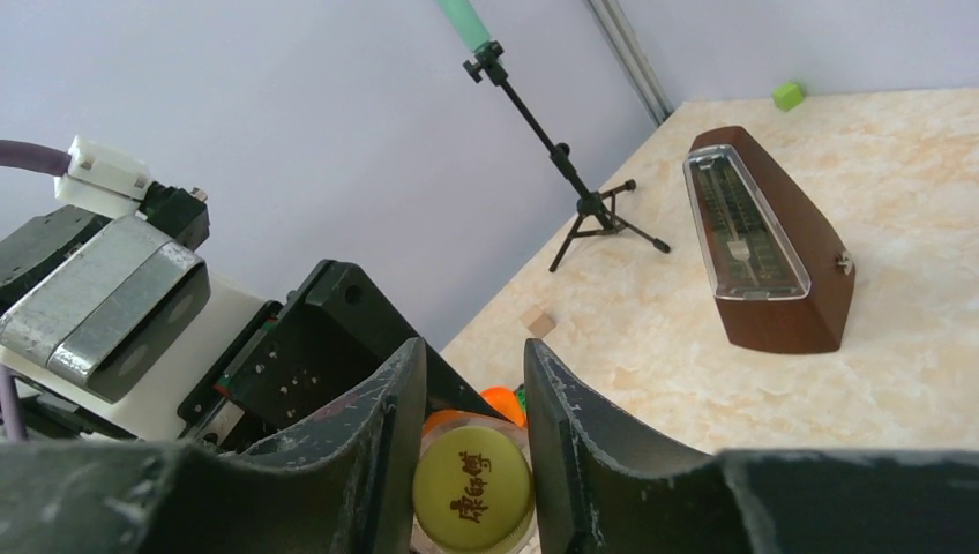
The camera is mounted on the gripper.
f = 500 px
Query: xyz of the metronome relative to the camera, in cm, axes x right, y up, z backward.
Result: (22.5, 1.9, -38.9)
